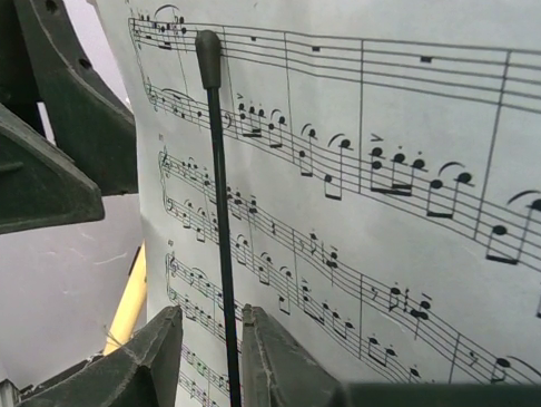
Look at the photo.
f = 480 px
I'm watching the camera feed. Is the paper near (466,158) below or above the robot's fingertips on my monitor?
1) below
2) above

2

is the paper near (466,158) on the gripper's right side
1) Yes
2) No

1

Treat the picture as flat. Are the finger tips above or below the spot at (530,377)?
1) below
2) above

2

